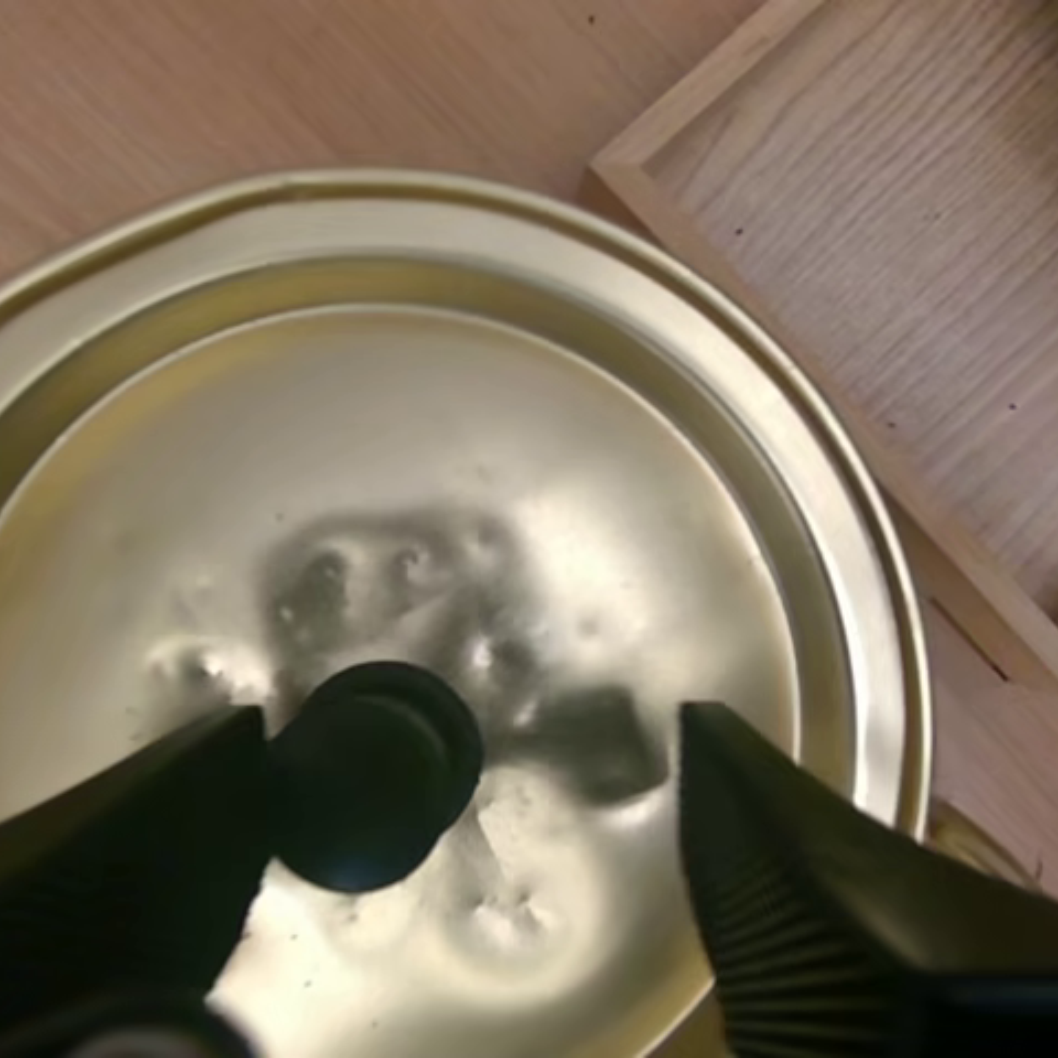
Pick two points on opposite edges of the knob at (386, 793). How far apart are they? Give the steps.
True size ≈ 2.6 cm
Endpoints: (296, 715), (439, 838)
Apparent size = √((439 - 296)² + (838 - 715)²) = 189 px
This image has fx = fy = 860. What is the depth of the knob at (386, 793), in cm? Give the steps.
Depth = focal length · true size / apparent size = 860 · 2.6 / 189 = 11.8 cm
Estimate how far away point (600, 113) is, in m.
0.204
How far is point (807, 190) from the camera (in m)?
0.201
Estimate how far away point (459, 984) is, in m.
0.138
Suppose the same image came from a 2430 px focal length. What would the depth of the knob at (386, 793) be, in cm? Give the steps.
Depth = focal length · true size / apparent size = 2430 · 2.6 / 189 = 33.4 cm
